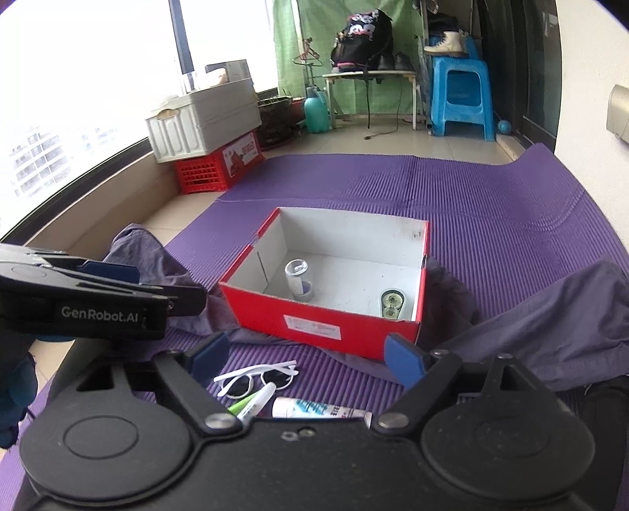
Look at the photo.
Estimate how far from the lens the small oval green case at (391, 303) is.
roughly 462 mm
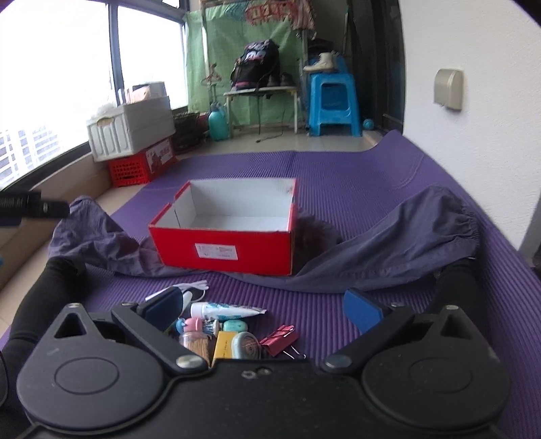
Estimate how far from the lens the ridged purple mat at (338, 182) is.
roughly 868 mm
